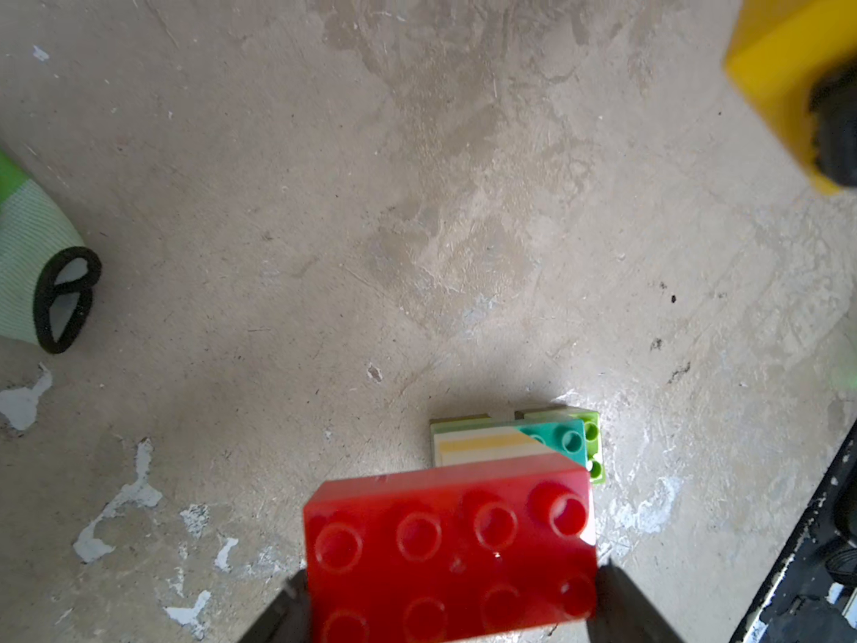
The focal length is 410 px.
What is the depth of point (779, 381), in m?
0.249
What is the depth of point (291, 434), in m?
0.213
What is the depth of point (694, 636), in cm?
24.0
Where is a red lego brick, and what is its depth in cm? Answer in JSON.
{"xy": [445, 554], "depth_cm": 8.8}
